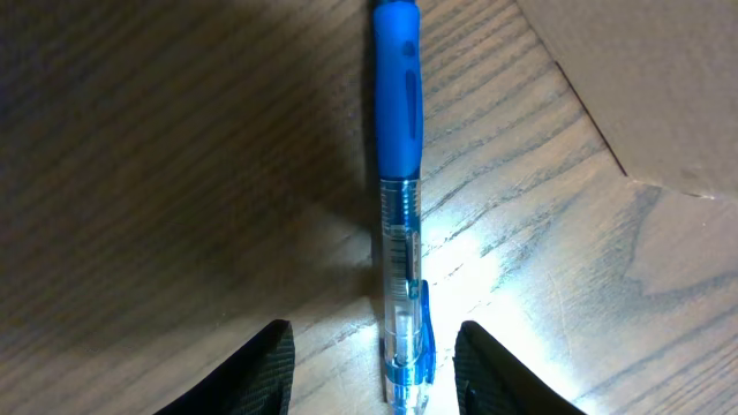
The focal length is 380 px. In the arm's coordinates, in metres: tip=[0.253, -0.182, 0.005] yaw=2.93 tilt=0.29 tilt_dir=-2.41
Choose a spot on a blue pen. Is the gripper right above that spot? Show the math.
Blue pen: at (408, 330)
Going straight down, the gripper lands at: (358, 309)
Gap right in the image ~ 0.013 m
Gap up in the image ~ -0.002 m
Image right, in the arm's axes = (cos(yaw), sin(yaw)) = (cos(2.93), sin(2.93)) = (-0.978, 0.210)
Image up, in the arm's axes = (-sin(yaw), cos(yaw)) = (-0.210, -0.978)
Move = gap right * image right + gap up * image up = 0.013 * (-0.978, 0.210) + (-0.002) * (-0.210, -0.978) = (-0.012, 0.005) m
Goal = tip + move = (0.253, -0.182) + (-0.012, 0.005) = (0.241, -0.177) m
Distance to move = sqrt((-0.012)**2 + 0.005**2) = 0.013 m
Lined up (within 0.02 m)? 0.013 < 0.02, so yes
